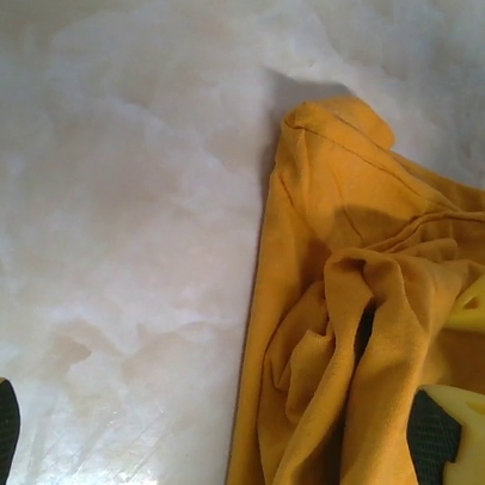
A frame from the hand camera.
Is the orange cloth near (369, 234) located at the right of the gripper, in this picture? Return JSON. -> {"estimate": true}
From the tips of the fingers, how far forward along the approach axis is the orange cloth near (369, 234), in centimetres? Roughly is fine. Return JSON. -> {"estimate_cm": 11}
